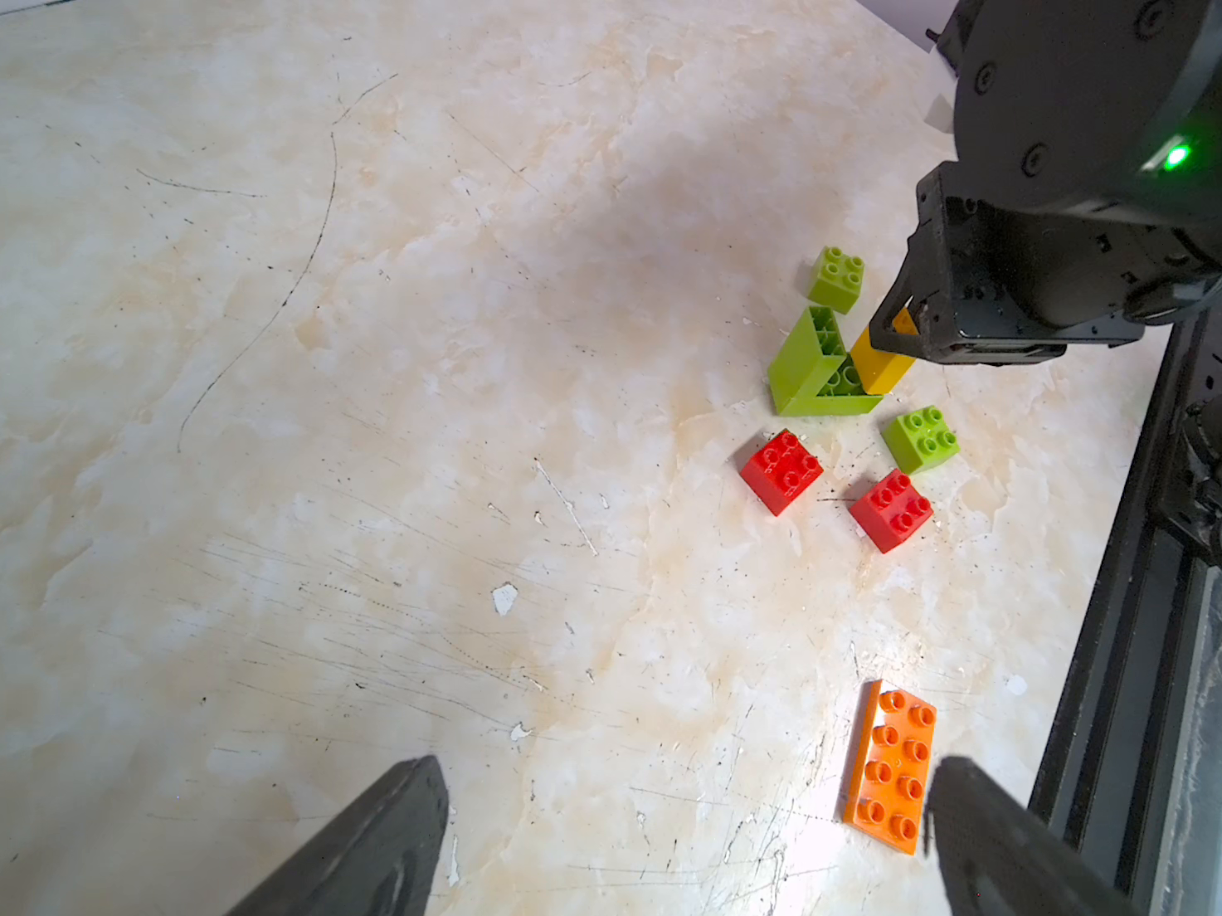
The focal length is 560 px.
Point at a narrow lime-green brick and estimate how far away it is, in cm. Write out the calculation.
Location: (922, 444)
Edge pixels: (892, 454), (948, 426)
Size in pixels = √((948 − 892)² + (454 − 426)²) = 63 px
Real size ≈ 3.8 cm
Depth = focal length × real size / size in pixels = 560 × 3.8 / 63 = 33.8 cm
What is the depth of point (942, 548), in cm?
32.9
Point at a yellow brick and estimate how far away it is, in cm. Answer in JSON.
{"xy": [883, 367], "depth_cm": 31.3}
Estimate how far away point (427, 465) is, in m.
0.276
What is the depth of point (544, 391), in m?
0.309
